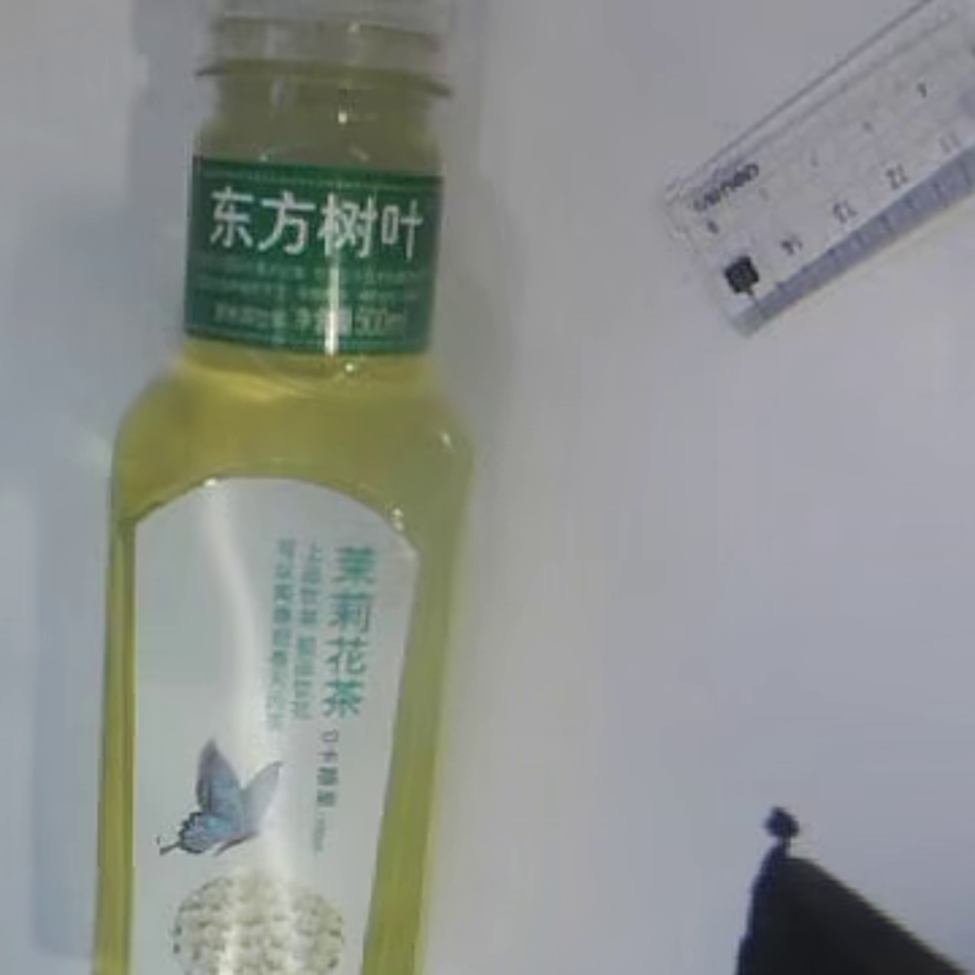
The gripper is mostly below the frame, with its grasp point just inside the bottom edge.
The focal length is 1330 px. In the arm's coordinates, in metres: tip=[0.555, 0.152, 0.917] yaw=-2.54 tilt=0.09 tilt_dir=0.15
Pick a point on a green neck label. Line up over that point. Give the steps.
Green neck label: at (312, 258)
Where the gripper would land: (397, 620)
Offset right in the picture: about -0.015 m
Offset up in the picture: about 0.053 m
Picture right, in the arm's axes = (cos(yaw), sin(yaw)) = (cos(-2.54), sin(-2.54)) = (-0.824, -0.566)
Picture up, in the arm's axes = (-sin(yaw), cos(yaw)) = (0.566, -0.824)
Move = offset right * picture right + offset up * picture up = -0.015 * (-0.824, -0.566) + 0.053 * (0.566, -0.824) = (0.042, -0.035) m
Target = tip + move = (0.555, 0.152) + (0.042, -0.035) = (0.597, 0.117) m
Distance to move = sqrt(0.042^2 + (-0.035)^2) = 0.055 m
Lined up to begin with (within 0.02 m)? 0.055 >= 0.02, so no
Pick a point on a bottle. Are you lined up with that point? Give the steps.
Bottle: at (293, 467)
Where the gripper would land: (397, 620)
Offset right in the picture: about -0.017 m
Offset up in the picture: about 0.024 m
Picture right, in the arm's axes = (cos(yaw), sin(yaw)) = (cos(-2.54), sin(-2.54)) = (-0.824, -0.566)
Picture up, in the arm's axes = (-sin(yaw), cos(yaw)) = (0.566, -0.824)
Move = offset right * picture right + offset up * picture up = -0.017 * (-0.824, -0.566) + 0.024 * (0.566, -0.824) = (0.028, -0.010) m
Target = tip + move = (0.555, 0.152) + (0.028, -0.010) = (0.583, 0.142) m
Distance to move = sqrt(0.028^2 + (-0.010)^2) = 0.030 m
Lined up (within 0.02 m)? 0.030 >= 0.02, so no
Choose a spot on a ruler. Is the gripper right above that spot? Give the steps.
Ruler: at (973, 82)
Where the gripper would land: (397, 620)
Offset right in the picture: about 0.095 m
Offset up in the picture: about 0.080 m
Picture right, in the arm's axes = (cos(yaw), sin(yaw)) = (cos(-2.54), sin(-2.54)) = (-0.824, -0.566)
Picture up, in the arm's axes = (-sin(yaw), cos(yaw)) = (0.566, -0.824)
Move = offset right * picture right + offset up * picture up = 0.095 * (-0.824, -0.566) + 0.080 * (0.566, -0.824) = (-0.033, -0.120) m
Target = tip + move = (0.555, 0.152) + (-0.033, -0.120) = (0.522, 0.032) m
Distance to move = sqrt((-0.033)^2 + (-0.120)^2) = 0.124 m
Lined up (within 0.02 m)? 0.124 >= 0.02, so no
